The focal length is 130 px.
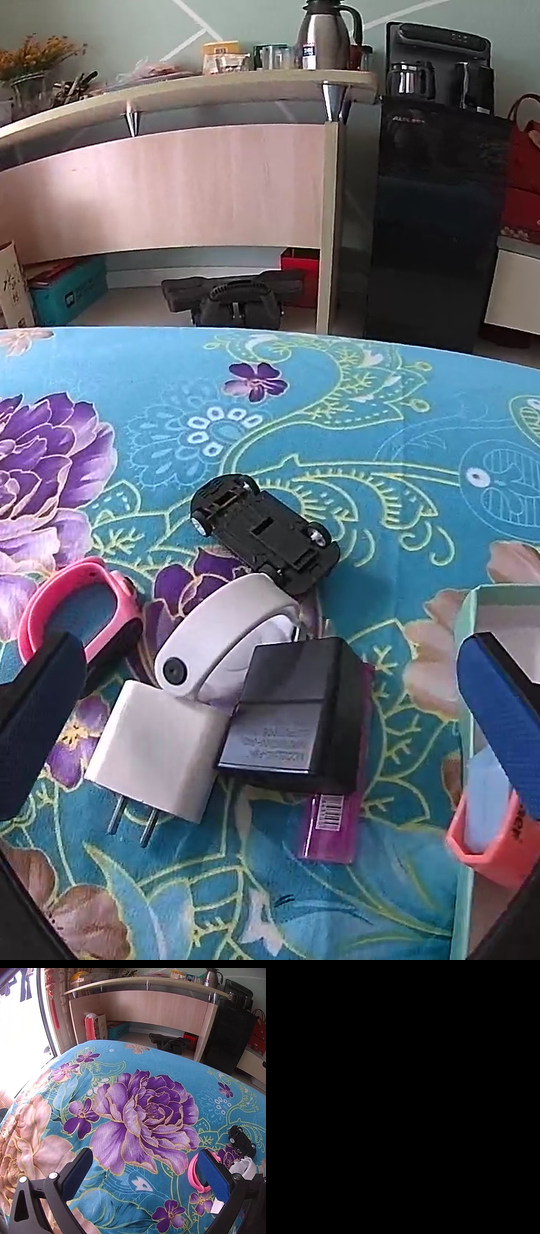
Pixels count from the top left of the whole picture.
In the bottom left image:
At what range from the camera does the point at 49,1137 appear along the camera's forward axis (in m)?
0.172

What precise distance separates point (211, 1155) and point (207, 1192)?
0.317 feet

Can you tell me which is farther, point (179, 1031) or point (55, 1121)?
point (179, 1031)

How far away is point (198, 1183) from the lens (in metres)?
0.120

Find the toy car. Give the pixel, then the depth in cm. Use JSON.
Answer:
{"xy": [241, 1141], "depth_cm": 14.2}

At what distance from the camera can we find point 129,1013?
116.2cm

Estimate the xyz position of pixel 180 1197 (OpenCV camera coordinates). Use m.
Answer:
(0.059, 0.124, 0.119)

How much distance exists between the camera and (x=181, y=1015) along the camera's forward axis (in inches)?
37.68

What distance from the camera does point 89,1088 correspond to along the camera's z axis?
0.795ft

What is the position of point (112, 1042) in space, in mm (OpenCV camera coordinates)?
(-68, -193, 376)

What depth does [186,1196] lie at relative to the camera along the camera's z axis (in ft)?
0.390

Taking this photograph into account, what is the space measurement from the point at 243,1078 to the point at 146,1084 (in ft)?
4.539

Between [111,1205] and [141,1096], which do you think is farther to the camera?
[141,1096]

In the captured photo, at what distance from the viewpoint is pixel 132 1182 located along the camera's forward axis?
0.447ft

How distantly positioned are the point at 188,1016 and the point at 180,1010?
95 mm

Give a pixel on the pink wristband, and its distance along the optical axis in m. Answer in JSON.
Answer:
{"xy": [192, 1174], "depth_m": 0.128}

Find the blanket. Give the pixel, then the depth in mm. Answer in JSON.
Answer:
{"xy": [141, 1101], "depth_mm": 222}

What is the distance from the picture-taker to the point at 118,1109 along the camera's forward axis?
0.690 ft

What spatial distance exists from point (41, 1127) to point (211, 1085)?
362mm
